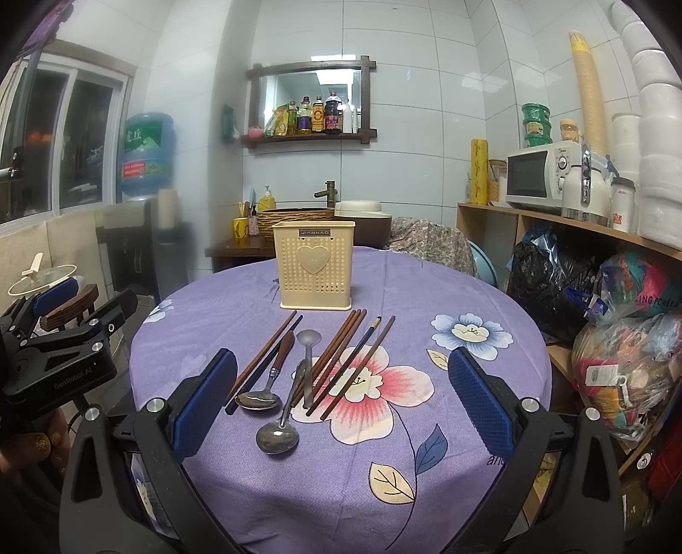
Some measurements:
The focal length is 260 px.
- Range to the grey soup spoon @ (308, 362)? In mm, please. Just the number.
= 322
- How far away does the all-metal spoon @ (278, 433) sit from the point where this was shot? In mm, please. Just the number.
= 193
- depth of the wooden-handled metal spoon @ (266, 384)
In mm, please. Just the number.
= 279
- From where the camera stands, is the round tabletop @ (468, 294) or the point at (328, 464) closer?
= point at (328, 464)
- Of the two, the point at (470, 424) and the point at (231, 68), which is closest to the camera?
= point at (470, 424)
